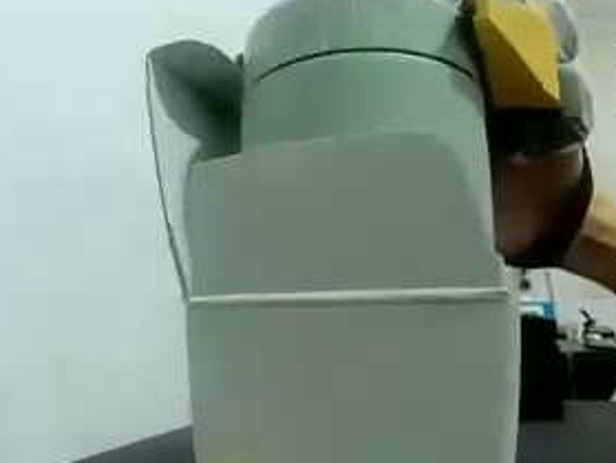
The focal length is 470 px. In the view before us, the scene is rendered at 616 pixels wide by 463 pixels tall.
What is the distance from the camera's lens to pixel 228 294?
8.9 centimetres

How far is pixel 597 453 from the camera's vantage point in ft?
1.27

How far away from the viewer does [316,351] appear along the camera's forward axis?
8.1cm

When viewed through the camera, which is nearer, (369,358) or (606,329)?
(369,358)

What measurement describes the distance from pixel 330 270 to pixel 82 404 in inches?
20.77

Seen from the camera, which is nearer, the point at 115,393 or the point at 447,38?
the point at 447,38

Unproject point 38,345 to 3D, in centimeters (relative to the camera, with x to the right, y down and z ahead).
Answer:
(-30.6, 11.2, 45.8)

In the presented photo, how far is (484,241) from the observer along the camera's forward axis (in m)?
0.08

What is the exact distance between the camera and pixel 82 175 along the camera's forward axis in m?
0.54

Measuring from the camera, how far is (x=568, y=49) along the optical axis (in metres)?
0.21

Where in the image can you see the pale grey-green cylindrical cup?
(363,54)

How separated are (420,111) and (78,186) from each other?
21.18 inches

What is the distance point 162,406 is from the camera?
592 millimetres

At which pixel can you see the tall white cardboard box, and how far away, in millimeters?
(354, 461), 76 millimeters

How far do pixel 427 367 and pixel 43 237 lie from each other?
0.52 m

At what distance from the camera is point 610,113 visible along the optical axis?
2050 millimetres

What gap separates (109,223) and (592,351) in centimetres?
116.6

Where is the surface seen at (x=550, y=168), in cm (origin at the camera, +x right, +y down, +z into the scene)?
(11.3, -3.4, 20.1)

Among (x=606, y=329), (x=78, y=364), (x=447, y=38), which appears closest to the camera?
(x=447, y=38)
